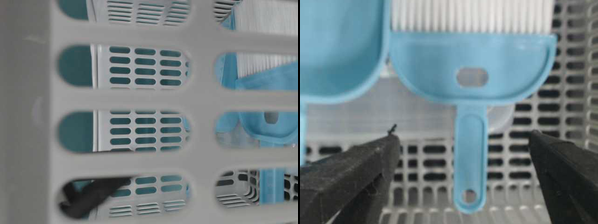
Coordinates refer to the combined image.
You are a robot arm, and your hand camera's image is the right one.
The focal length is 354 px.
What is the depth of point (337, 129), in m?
0.275
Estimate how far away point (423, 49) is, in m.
0.271
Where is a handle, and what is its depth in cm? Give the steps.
Location: (469, 161)
Endpoints: (469, 213), (470, 105)
Apparent size = √((470 - 469)² + (213 - 105)²) = 108 px
Physical size ≈ 8.4 cm
Depth = focal length · physical size / apparent size = 354 · 8.4 / 108 = 27.5 cm
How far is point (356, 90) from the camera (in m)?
0.252
